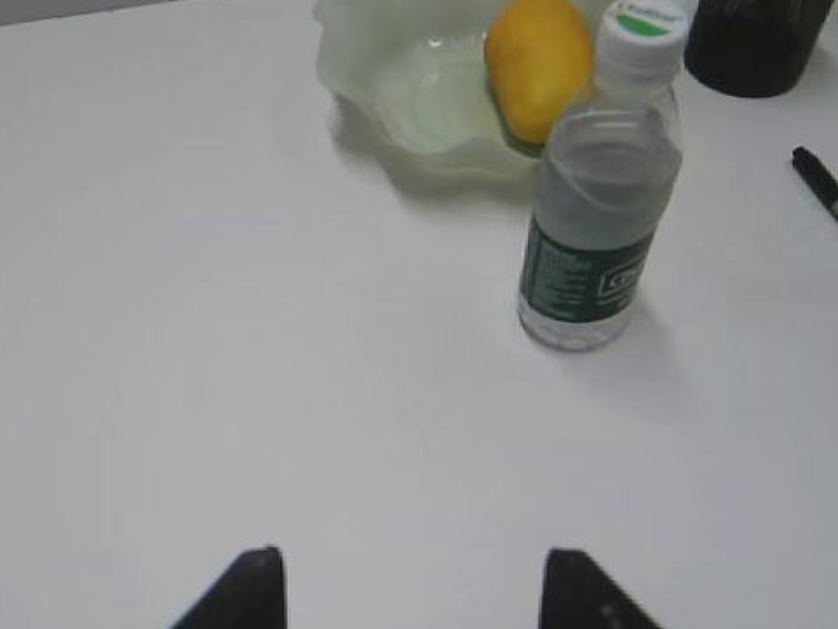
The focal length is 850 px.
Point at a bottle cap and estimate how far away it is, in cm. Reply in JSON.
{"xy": [642, 39], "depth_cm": 31.0}
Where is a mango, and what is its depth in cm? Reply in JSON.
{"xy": [537, 42], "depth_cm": 50.7}
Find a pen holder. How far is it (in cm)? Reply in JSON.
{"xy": [750, 47], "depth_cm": 53.6}
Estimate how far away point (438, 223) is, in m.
0.492
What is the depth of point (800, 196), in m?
0.504
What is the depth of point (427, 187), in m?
0.509
